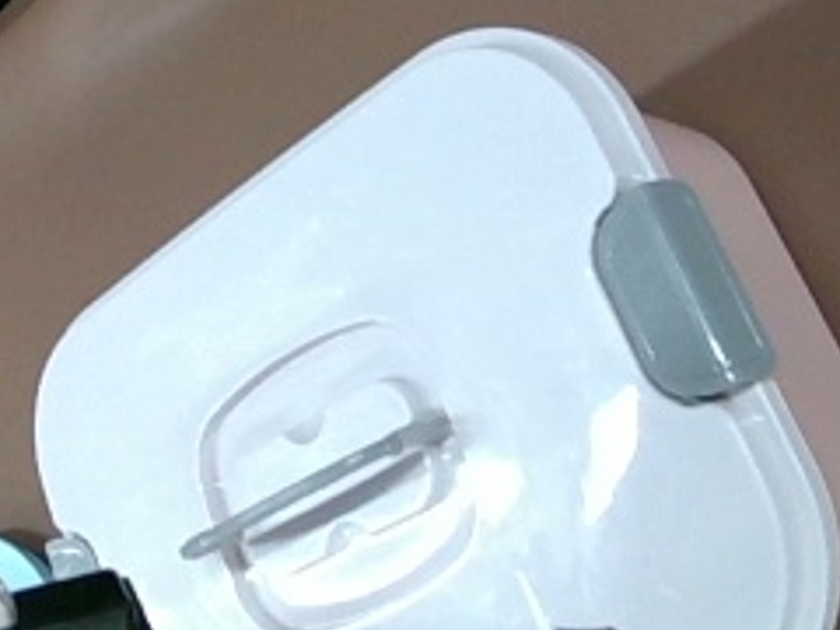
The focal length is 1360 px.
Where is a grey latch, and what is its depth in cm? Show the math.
Pixel: (680, 302)
Edges: (624, 191), (725, 394)
Size in the image = √((725 − 624)² + (394 − 191)²) = 227 px
Actual size ≈ 6.5 cm
Depth = focal length × actual size / size in the image = 1360 × 6.5 / 227 = 38.9 cm
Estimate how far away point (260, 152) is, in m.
0.732
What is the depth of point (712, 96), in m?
0.554
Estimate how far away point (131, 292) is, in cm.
57.0
